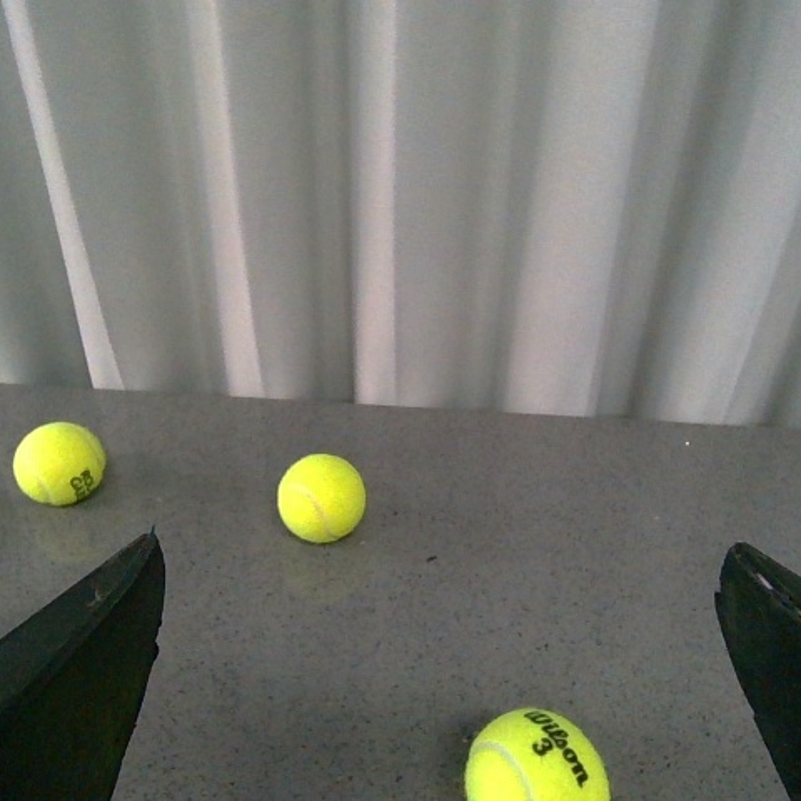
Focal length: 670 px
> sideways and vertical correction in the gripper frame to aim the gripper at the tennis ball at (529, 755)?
6.2 cm to the right; 22.1 cm down
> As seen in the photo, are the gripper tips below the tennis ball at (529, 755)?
No
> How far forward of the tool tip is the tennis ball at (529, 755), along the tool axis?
Roughly 10.8 cm
